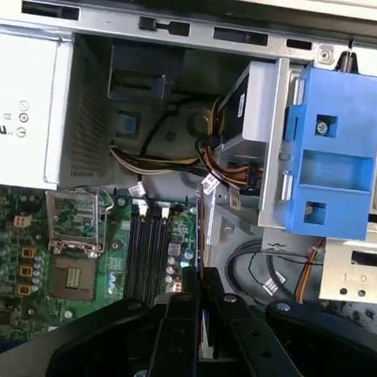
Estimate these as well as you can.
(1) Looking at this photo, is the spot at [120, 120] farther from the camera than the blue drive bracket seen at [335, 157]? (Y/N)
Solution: Y
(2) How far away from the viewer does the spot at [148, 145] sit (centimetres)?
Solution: 31.1 cm
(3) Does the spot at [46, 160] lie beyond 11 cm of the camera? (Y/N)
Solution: Y
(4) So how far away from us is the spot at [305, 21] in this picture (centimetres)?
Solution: 15.1 cm
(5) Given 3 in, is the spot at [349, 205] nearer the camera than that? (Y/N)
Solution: N
